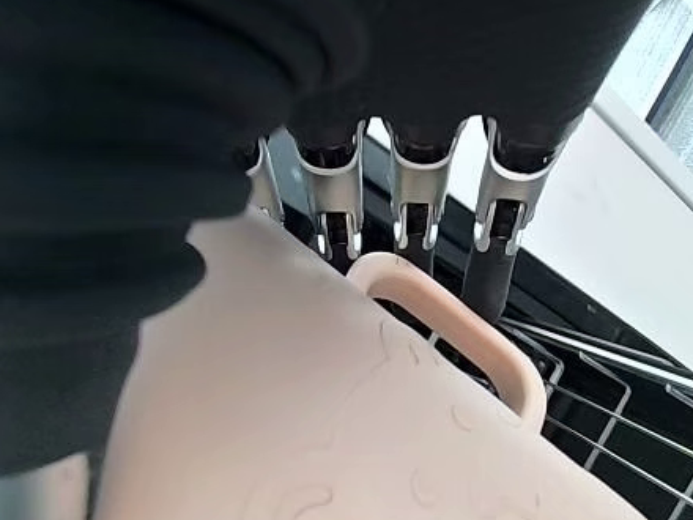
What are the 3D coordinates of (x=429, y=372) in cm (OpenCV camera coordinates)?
(1.4, 2.0, 8.3)

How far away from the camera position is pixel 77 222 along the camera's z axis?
4.8cm

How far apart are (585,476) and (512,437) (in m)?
0.02

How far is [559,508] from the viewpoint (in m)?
0.07

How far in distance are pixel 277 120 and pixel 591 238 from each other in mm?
308

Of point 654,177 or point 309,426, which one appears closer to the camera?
point 309,426

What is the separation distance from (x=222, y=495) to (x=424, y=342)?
4.3 cm

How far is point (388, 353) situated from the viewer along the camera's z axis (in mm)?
82

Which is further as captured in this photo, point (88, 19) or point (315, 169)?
point (315, 169)

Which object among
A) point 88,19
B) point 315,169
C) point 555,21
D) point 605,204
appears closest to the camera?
point 88,19

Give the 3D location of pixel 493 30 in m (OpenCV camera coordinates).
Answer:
(0.019, -0.028, 0.066)

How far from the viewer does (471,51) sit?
0.228ft

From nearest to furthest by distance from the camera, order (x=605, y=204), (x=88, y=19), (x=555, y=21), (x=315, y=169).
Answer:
(x=88, y=19)
(x=555, y=21)
(x=315, y=169)
(x=605, y=204)

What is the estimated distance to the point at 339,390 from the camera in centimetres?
7.6

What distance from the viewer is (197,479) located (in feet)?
0.21

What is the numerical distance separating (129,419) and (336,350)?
0.103 ft

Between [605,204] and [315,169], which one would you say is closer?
[315,169]

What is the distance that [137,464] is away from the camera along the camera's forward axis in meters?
0.06

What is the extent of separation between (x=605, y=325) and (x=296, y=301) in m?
0.32

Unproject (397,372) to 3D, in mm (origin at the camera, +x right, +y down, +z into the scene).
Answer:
(9, 19, 80)

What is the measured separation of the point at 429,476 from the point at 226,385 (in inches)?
1.32

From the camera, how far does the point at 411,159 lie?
14.5cm

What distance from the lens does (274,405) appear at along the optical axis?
7.1cm
